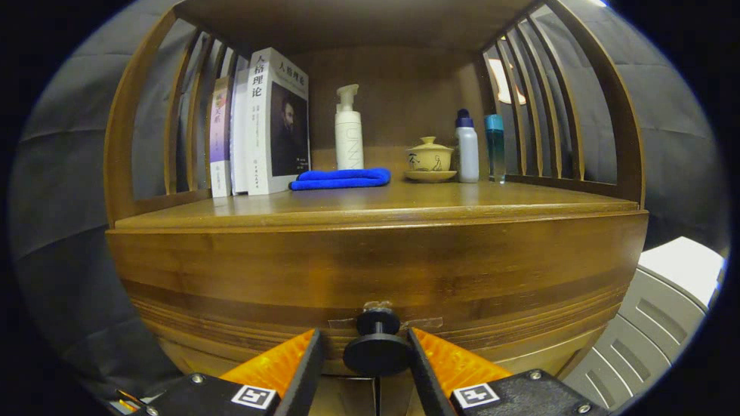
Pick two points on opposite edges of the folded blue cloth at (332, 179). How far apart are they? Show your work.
Actual span: about 13.7 cm
Opposite edges: (294, 181), (391, 176)
Span in the image = sqrt((391 - 294)^2 + (181 - 176)^2) = 97 px
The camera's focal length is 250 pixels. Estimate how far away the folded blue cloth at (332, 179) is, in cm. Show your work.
Distance from the camera = focal length * actual span / span in the image = 250 * 13.7 / 97 = 35.3 cm
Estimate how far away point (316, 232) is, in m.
0.139
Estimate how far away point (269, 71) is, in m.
0.268
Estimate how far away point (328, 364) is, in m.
0.144
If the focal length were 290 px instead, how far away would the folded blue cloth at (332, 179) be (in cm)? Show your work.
Distance from the camera = focal length * actual span / span in the image = 290 * 13.7 / 97 = 41.0 cm
